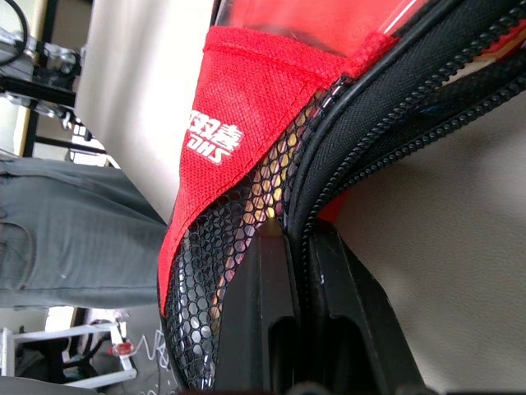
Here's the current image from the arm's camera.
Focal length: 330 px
gripper aperture needed for the white logo at (214, 140) (meters)? Return JSON. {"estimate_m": 0.015}
Tell me the distance from the viewpoint to the white logo at (214, 140). In meters, please. Return JSON. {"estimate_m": 0.120}
